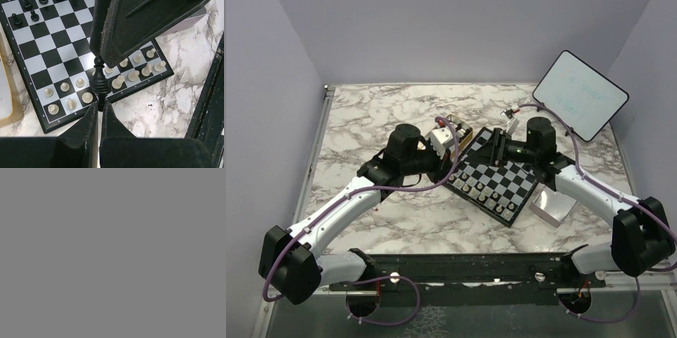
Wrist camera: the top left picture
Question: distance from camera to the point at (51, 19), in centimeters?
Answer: 35.5 cm

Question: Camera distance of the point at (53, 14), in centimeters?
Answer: 35.8 cm

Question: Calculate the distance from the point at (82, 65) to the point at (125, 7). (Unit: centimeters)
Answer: 23.6 cm

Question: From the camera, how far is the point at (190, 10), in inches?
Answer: 4.6 in

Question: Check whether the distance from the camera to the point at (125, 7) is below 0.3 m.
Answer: yes

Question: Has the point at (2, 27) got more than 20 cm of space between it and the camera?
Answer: yes

